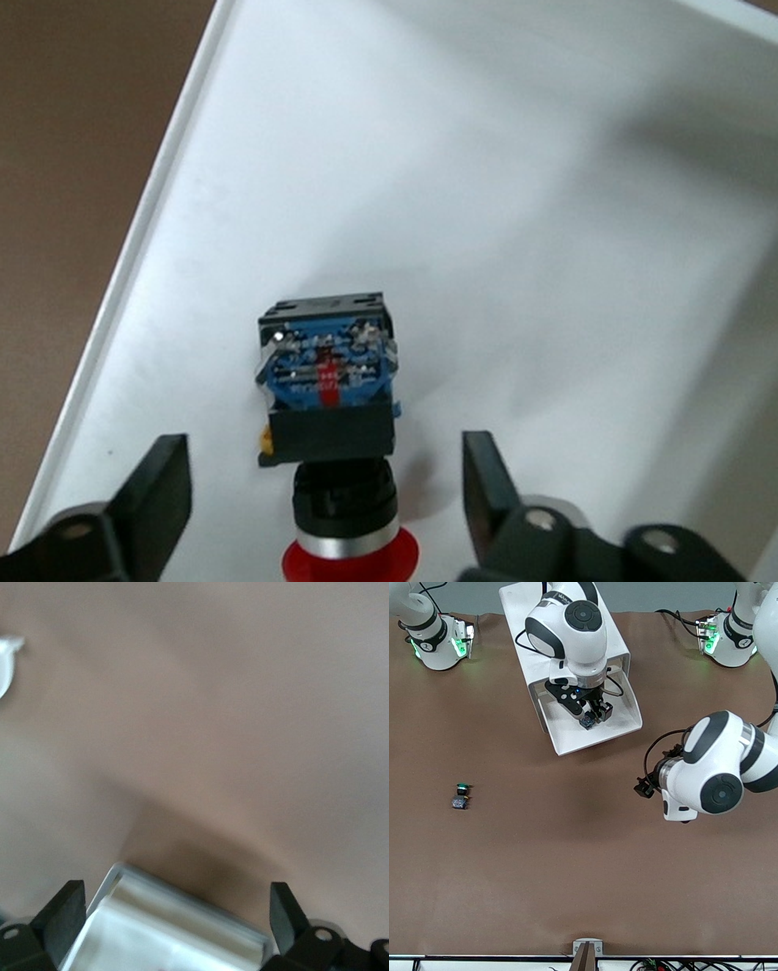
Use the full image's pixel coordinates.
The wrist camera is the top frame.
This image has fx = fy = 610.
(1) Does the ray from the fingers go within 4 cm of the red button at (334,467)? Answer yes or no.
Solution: Yes.
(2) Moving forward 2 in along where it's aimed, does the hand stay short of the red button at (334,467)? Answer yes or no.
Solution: No.
